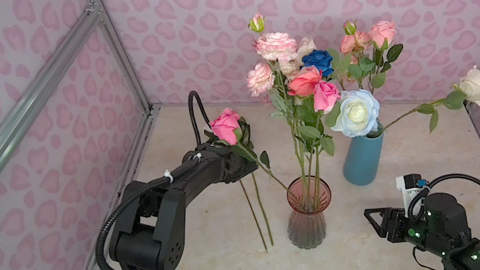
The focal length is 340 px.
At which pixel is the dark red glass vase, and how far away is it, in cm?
(308, 196), 79.8 cm
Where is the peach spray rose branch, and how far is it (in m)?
(291, 67), 0.715 m
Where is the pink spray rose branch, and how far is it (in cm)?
(369, 63), 78.7 cm
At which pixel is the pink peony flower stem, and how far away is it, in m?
(273, 49), 0.606 m
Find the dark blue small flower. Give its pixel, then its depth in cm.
(321, 59), 68.7 cm
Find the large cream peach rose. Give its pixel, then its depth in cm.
(307, 45), 74.8 cm
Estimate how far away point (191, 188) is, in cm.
58.3
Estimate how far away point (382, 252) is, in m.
0.89
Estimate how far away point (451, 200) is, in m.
0.63
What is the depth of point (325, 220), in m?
0.91
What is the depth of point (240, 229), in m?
0.93
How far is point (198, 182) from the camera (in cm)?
60.8
